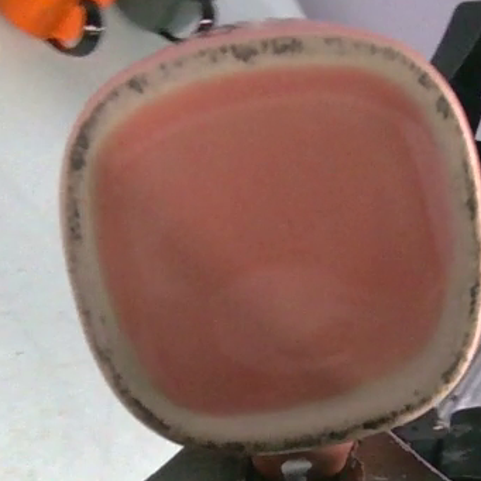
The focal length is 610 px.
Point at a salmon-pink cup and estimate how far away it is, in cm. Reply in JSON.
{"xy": [274, 213], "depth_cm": 7.9}
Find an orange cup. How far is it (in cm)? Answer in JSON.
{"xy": [52, 2], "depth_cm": 42.4}
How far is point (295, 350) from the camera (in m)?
0.084
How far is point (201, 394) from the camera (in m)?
0.085
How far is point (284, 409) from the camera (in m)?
0.086
